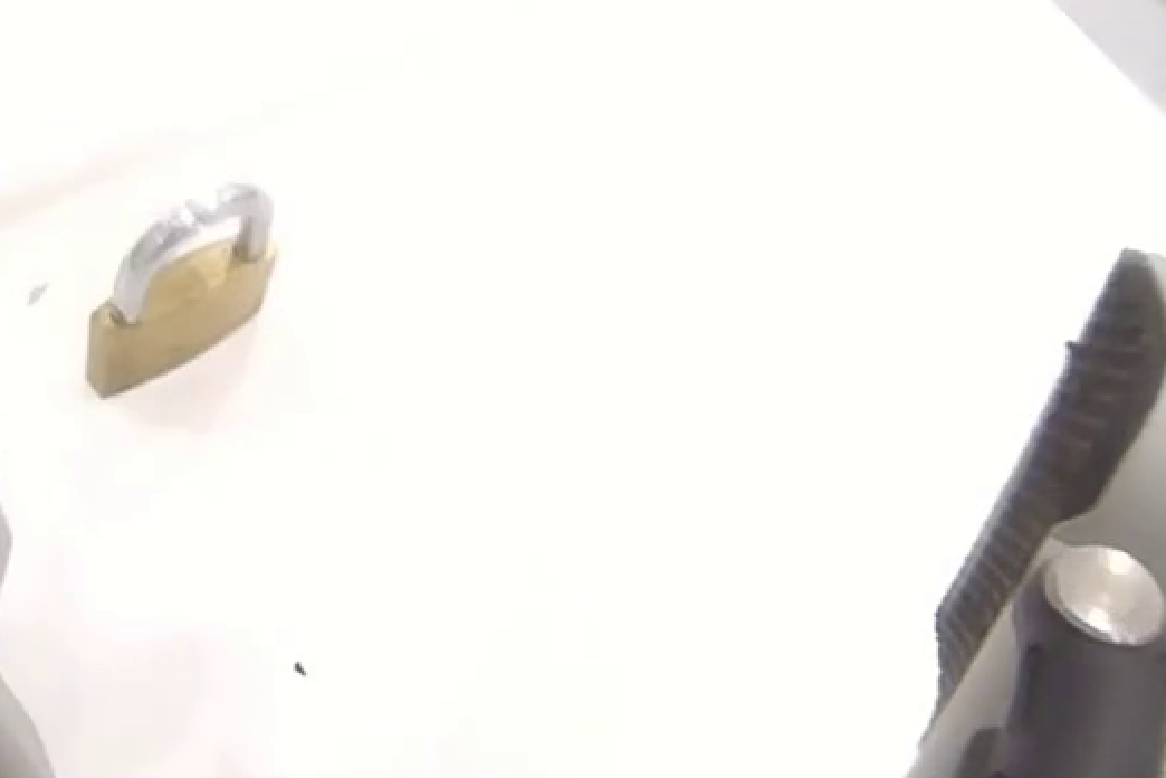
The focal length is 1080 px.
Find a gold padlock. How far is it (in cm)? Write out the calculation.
Location: (186, 311)
Opposite edges: (88, 342), (273, 231)
Size in pixels = √((273 - 88)² + (342 - 231)²) = 216 px
Actual size ≈ 4.8 cm
Distance from the camera = focal length × actual size / size in pixels = 1080 × 4.8 / 216 = 24.0 cm
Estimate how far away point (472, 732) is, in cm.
24.9
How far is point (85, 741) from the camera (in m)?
0.221
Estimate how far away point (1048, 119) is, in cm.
43.3
